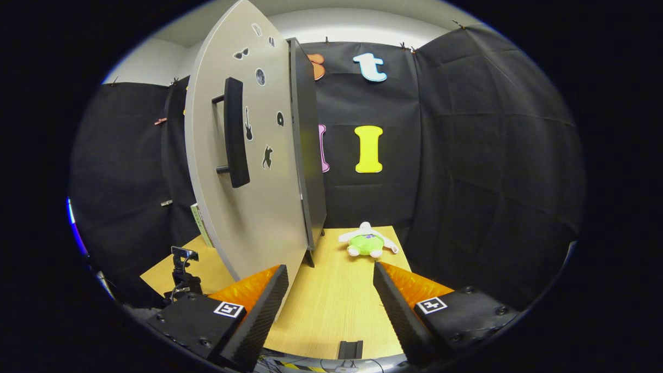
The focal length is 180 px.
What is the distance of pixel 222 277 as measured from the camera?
551mm

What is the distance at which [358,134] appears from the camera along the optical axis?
97.7 cm

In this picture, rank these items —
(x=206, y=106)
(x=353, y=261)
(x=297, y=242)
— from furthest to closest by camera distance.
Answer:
(x=353, y=261), (x=297, y=242), (x=206, y=106)

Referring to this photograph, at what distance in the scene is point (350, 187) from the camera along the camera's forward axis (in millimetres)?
1071

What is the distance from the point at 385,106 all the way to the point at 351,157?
0.422 meters

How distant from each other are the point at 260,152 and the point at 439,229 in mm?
1079

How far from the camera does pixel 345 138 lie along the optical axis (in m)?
0.984

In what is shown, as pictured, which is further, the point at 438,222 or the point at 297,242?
the point at 438,222

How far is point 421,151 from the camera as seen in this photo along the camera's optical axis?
3.271ft

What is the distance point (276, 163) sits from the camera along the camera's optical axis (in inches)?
13.73

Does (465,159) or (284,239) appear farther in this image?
(465,159)

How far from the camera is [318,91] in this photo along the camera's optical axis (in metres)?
0.905

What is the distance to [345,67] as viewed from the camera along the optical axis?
85.4cm

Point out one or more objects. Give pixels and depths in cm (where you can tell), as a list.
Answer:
- dark bar handle (234, 131): 15.7 cm
- door (249, 205): 24.1 cm
- stand (183, 270)

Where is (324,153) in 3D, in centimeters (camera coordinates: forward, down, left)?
(100.8, -22.0, 4.3)

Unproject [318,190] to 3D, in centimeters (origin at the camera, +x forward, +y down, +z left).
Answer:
(70.3, 1.6, 5.4)

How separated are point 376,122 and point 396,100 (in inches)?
8.90

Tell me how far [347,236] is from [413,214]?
0.665 meters
